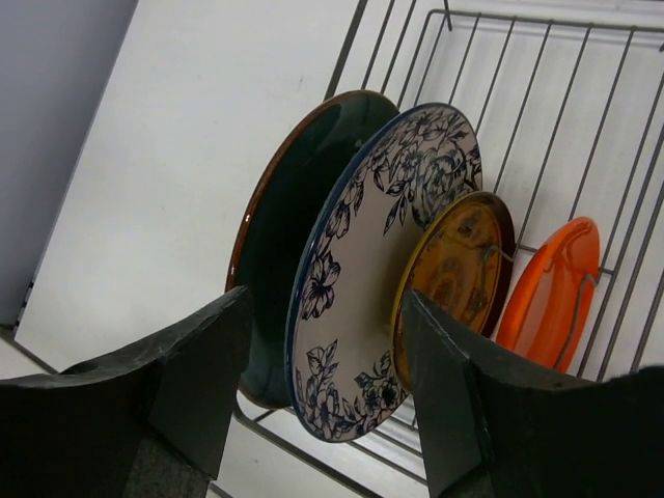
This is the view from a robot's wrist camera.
**Question:** To blur out the part of the rack near (498, 73) for privacy, which half of the image should I blur, right or left?
**Answer:** right

**Question:** Suppose the picture is shown in a mirror. Does the rack near (498, 73) then appear on the right?
**Answer:** no

**Question:** What sign is the orange plate near (550, 285)'s horizontal offset from centre if rightward counts as positive, negative or positive?
**Answer:** positive

